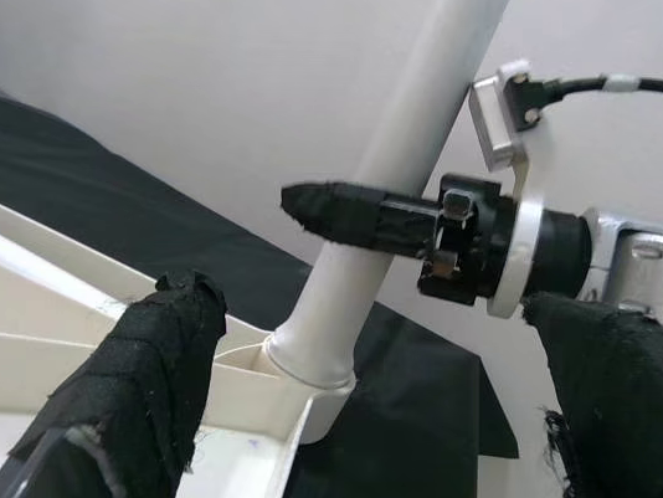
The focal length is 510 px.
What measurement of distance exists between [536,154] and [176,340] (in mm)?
188

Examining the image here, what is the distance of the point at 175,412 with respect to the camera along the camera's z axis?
7.7 centimetres

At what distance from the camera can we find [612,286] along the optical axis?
21.9 cm

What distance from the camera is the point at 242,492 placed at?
23.3cm

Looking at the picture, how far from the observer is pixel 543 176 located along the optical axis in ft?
0.71

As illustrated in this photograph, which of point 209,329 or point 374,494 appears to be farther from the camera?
point 374,494

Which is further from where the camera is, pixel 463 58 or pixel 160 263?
pixel 160 263

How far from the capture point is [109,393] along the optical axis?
0.06 metres

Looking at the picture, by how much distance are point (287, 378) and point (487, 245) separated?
0.13 m

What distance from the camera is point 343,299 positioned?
277 millimetres

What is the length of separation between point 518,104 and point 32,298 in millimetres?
252

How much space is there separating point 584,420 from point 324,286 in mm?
202

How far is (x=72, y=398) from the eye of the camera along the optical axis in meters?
0.06

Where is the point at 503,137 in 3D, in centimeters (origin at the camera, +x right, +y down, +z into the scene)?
(7.7, -5.0, 22.4)

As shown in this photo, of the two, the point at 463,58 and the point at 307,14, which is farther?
the point at 307,14

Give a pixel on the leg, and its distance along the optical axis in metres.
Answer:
[406, 154], 0.244 metres

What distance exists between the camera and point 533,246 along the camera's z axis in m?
0.21

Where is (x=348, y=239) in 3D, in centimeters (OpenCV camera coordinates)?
(0.8, -0.4, 23.5)
